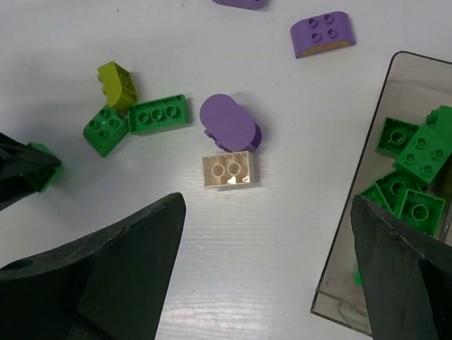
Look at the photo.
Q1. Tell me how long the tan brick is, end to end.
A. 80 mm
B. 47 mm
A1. B

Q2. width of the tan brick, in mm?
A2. 31 mm

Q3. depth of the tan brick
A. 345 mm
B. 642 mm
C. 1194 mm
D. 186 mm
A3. A

